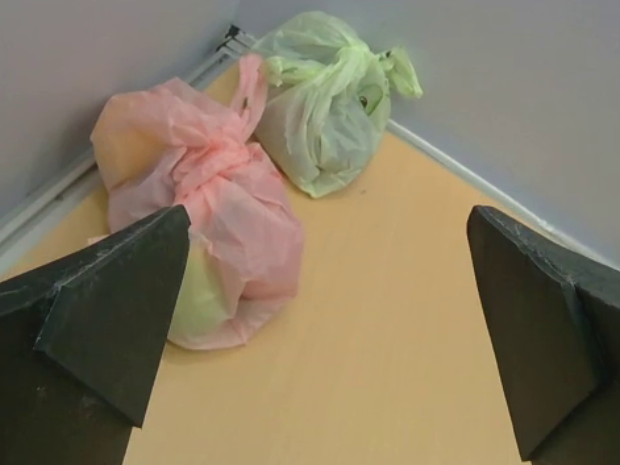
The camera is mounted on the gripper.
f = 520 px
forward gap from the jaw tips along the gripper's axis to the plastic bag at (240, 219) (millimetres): 147
